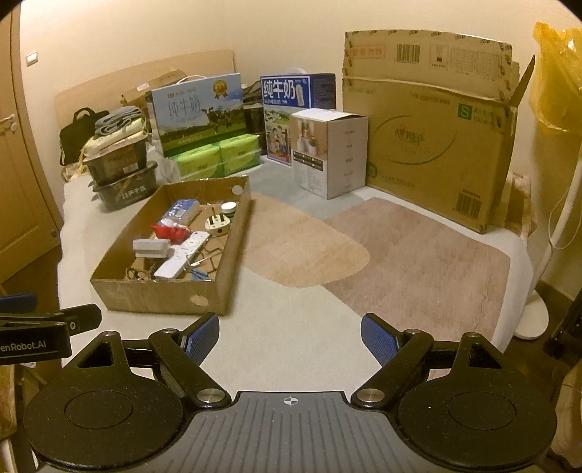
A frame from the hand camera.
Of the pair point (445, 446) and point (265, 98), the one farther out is point (265, 98).
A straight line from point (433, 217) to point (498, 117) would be 261 mm long.
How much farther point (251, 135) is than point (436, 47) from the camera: 414 mm.
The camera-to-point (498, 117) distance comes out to 332 mm.
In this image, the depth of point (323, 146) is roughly 535 mm.
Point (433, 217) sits 526 mm from the camera.
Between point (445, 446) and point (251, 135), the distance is 842 mm.
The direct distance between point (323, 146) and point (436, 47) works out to 328 mm.
